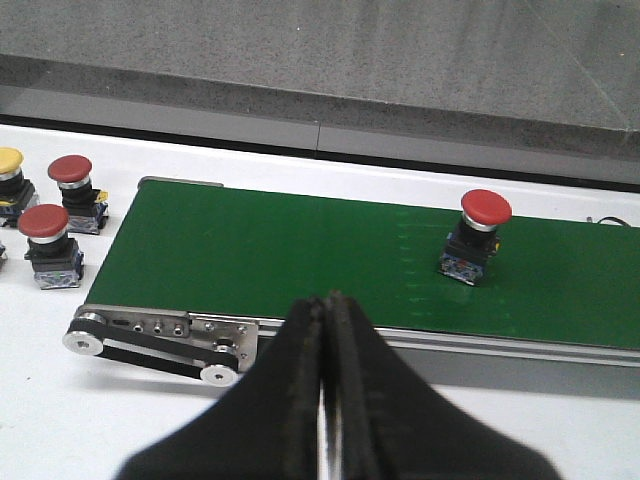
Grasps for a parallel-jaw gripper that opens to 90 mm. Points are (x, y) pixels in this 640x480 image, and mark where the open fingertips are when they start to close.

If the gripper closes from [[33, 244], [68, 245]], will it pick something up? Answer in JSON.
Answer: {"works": false, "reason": "too_narrow"}

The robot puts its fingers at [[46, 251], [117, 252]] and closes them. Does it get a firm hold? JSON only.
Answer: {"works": false, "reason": "finger_hits_object"}

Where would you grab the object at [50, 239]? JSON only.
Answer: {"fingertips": [[13, 255], [88, 232]]}

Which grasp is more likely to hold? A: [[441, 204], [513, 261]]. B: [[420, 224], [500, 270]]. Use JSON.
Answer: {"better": "A", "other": "slips"}

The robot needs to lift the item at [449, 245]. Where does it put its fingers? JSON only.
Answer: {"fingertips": [[439, 218], [512, 247]]}

